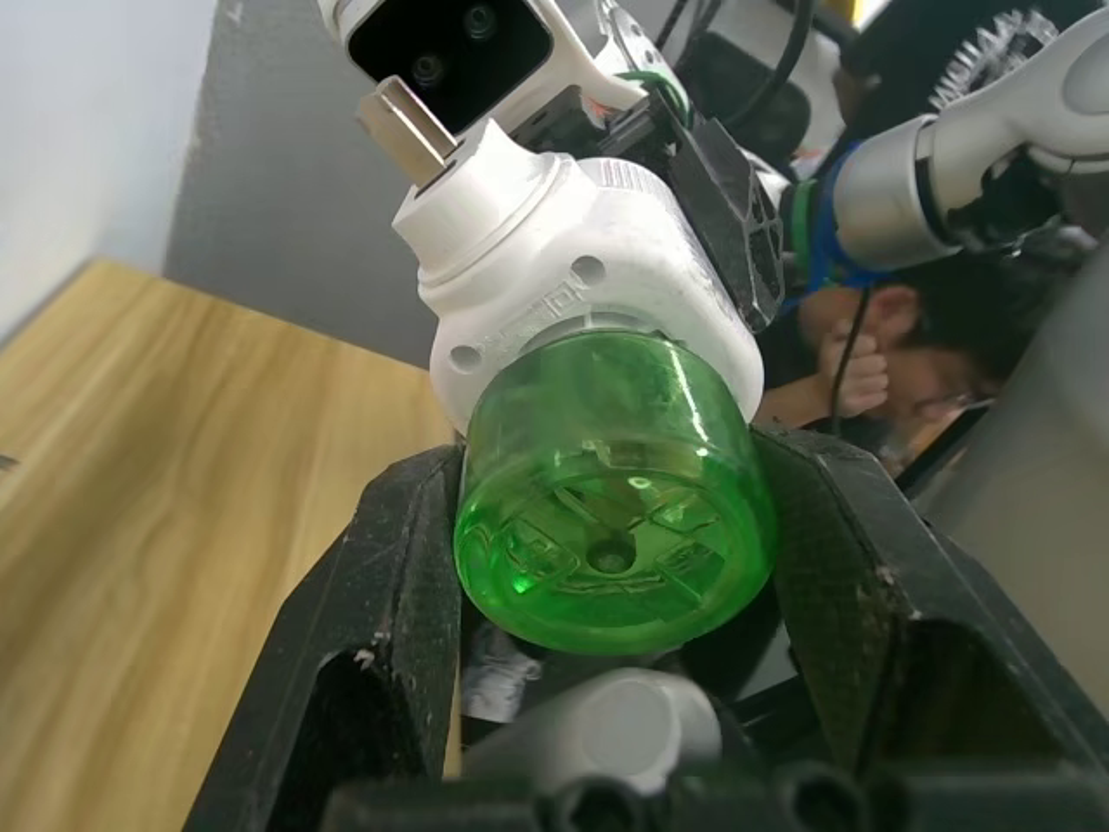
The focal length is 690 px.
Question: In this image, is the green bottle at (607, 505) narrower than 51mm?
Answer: yes

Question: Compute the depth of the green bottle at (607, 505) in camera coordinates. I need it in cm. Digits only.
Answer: 8.4

